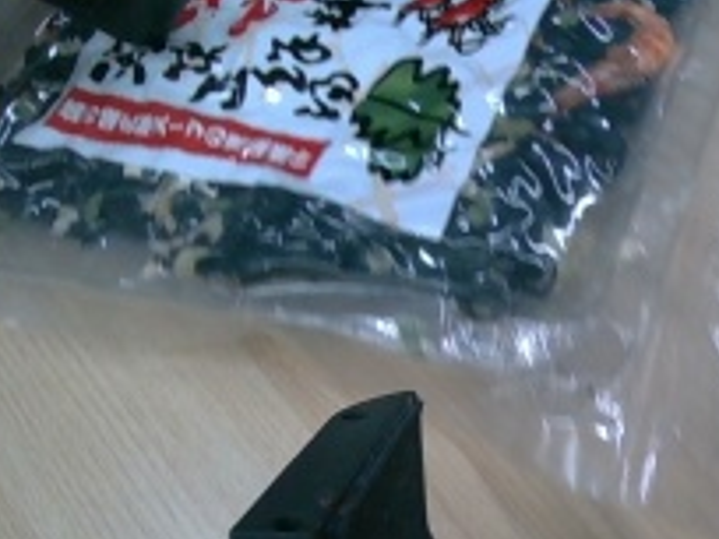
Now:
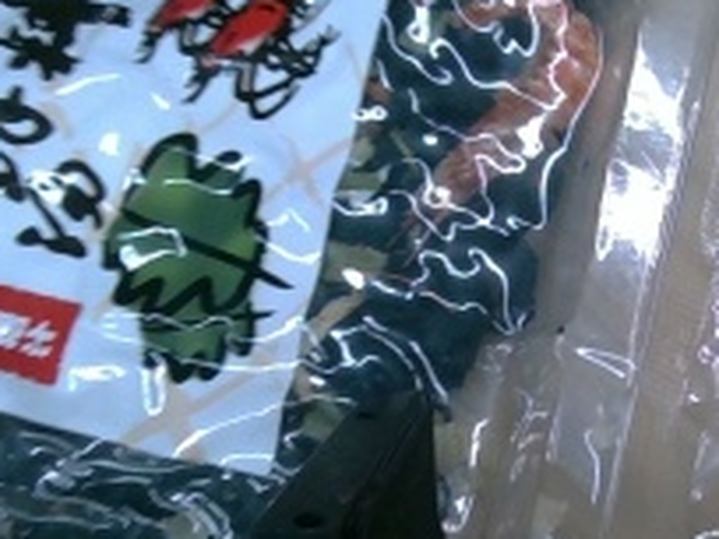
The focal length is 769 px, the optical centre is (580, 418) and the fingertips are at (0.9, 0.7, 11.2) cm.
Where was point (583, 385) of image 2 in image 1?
[650, 214]
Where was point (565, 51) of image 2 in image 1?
[652, 34]
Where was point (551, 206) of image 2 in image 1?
[638, 112]
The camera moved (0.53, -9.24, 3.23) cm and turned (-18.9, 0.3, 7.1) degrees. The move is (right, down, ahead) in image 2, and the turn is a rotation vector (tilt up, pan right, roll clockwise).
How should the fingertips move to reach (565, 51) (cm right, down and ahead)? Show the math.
Same point in image 1: (652, 34)
Lens distortion: small
With the camera's turn undone = (652, 34) rotated by (18.9, -0.3, -7.1) degrees = (587, -370)
Shift in y = -370 - 51 = -421 px
Pixels from centre = -370 - 418 = -788 px
Depth = (focal length · move down - pixels from centre · move ahead) / shift = (769 · (-9.24) - (-788) · 3.23) / (-421) = (-7105.56 - (-2545.24)) / (-421) = -4560.32 / (-421) = 10.8 cm
Right of the camera = (x - centre x) · depth / focal length = (565 - 580) · 10.8 / 769 = -0.2 cm
Down from the camera = (y - centre y) · depth / focal length = (51 - 418) · 10.8 / 769 = -5.2 cm
From the fingertips = (right, down, depth) - fingertips = (-0.2, -5.2, 10.8) - (0.9, 0.7, 11.2) = (-1.1, -5.9, -0.4) cm
Would the fingertips close on that exact spot? no
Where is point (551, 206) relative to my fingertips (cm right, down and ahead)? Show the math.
Same point in image 1: (638, 112)
Lens distortion: small
With the camera's turn undone = (638, 112) rotated by (18.9, -0.3, -7.1) degrees = (581, -247)
Shift in y = -247 - 206 = -453 px
Pixels from centre = -247 - 418 = -665 px
Depth = (focal length · move down - pixels from centre · move ahead) / shift = (769 · (-9.24) - (-665) · 3.23) / (-453) = (-7105.56 - (-2147.95)) / (-453) = -4957.61 / (-453) = 10.9 cm
Right of the camera = (x - centre x) · depth / focal length = (551 - 580) · 10.9 / 769 = -0.4 cm
Down from the camera = (y - centre y) · depth / focal length = (206 - 418) · 10.9 / 769 = -3.0 cm
From the fingertips = (right, down, depth) - fingertips = (-0.4, -3.0, 10.9) - (0.9, 0.7, 11.2) = (-1.3, -3.7, -0.3) cm
Would the fingertips close on that exact spot? no
